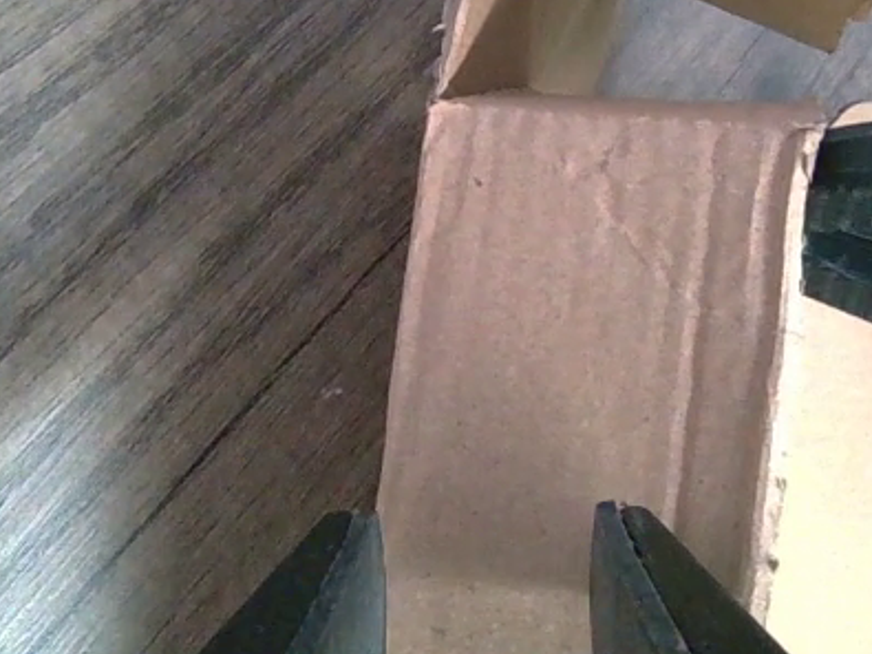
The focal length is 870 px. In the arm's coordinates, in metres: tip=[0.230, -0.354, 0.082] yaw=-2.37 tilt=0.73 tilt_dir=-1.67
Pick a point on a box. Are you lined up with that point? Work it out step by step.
Box: pixel (599, 345)
Going straight down, the gripper lands at: (440, 535)
Error right in the picture ≈ 0.015 m
Error up in the picture ≈ 0.022 m
Picture right, in the arm's axes = (cos(yaw), sin(yaw)) = (cos(-2.37), sin(-2.37)) = (-0.717, -0.697)
Picture up, in the arm's axes = (-sin(yaw), cos(yaw)) = (0.697, -0.717)
Move = error right * picture right + error up * picture up = 0.015 * (-0.717, -0.697) + 0.022 * (0.697, -0.717) = (0.005, -0.026) m
New position = tip + move = (0.230, -0.354) + (0.005, -0.026) = (0.235, -0.380) m
Distance to move = sqrt(0.005^2 + (-0.026)^2) = 0.026 m
Lined up (within 0.02 m)? 0.026 >= 0.02, so no
